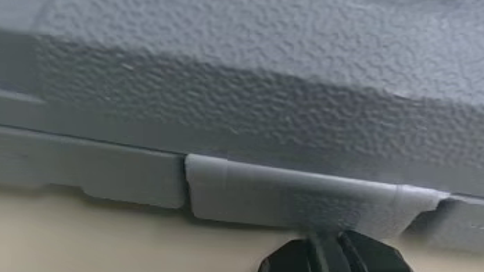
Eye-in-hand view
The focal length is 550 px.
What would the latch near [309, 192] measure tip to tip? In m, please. about 0.03 m
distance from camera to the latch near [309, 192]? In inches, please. about 3 in
